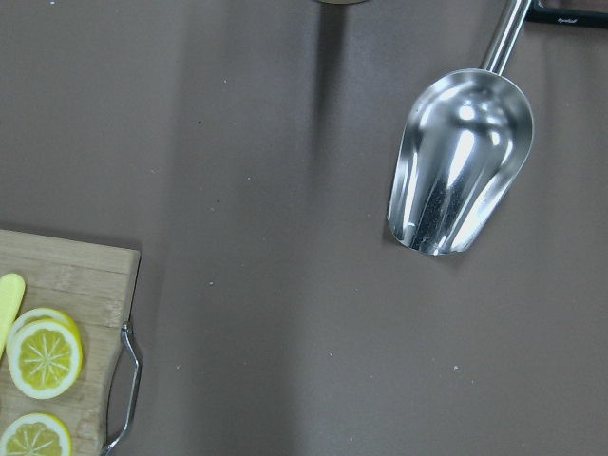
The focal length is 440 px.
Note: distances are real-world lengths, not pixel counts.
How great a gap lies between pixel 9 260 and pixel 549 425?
46.4 cm

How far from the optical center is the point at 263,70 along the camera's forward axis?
394 mm

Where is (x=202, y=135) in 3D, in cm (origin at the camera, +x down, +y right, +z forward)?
(-8.1, -9.1, 39.0)

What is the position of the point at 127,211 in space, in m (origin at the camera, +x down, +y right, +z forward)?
(-0.013, -0.155, 0.385)

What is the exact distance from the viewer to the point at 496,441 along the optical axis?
0.353 m

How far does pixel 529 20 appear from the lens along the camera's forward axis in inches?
15.28

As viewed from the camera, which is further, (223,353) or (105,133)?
(105,133)

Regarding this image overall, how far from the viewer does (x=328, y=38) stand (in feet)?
1.295

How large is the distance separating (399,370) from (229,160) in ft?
0.753

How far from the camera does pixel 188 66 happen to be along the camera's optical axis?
0.397 meters

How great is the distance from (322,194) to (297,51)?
5.18 inches

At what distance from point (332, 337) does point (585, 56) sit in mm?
330

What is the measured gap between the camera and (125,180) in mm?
388

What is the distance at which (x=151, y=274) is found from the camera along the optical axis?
14.90 inches

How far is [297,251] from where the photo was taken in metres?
0.376

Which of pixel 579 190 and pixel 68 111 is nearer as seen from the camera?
pixel 579 190

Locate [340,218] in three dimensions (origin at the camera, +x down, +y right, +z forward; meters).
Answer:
(-0.007, 0.030, 0.377)

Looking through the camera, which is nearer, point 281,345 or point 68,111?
point 281,345

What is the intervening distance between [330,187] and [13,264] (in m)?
0.274

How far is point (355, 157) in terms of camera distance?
0.382 m

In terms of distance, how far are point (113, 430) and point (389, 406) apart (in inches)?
9.05
